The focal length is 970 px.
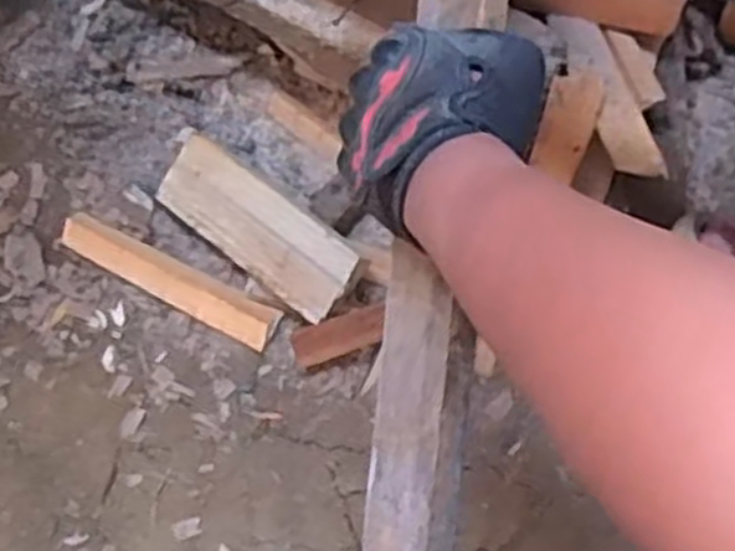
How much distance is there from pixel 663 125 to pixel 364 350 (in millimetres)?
278

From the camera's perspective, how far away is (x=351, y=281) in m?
0.695

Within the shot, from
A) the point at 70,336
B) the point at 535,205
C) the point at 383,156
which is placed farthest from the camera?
the point at 70,336

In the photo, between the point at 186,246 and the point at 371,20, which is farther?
the point at 186,246

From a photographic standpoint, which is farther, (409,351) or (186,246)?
(186,246)

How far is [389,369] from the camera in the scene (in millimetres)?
515

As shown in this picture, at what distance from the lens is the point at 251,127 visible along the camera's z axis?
773 mm

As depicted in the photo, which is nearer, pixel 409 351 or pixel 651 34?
pixel 409 351

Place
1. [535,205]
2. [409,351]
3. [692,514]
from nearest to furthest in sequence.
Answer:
[692,514] → [535,205] → [409,351]

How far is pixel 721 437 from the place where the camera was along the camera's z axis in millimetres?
239

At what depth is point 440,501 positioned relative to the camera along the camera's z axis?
474 mm

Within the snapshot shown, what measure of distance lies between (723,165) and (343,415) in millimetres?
346

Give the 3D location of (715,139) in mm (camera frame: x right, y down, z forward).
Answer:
(269, -105, 738)

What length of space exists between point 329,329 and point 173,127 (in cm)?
21.8

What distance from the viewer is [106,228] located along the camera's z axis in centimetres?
74.7

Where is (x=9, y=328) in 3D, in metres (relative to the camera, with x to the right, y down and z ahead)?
(-0.272, 0.040, 0.753)

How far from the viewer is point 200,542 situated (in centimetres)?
70.3

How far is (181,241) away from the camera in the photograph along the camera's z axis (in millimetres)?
755

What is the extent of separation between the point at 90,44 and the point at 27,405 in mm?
293

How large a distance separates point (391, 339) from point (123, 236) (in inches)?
12.26

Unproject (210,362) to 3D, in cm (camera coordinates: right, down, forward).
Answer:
(-11.7, 6.5, 72.8)

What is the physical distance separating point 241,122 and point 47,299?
20.2 centimetres

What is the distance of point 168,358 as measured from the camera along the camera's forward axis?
0.735m
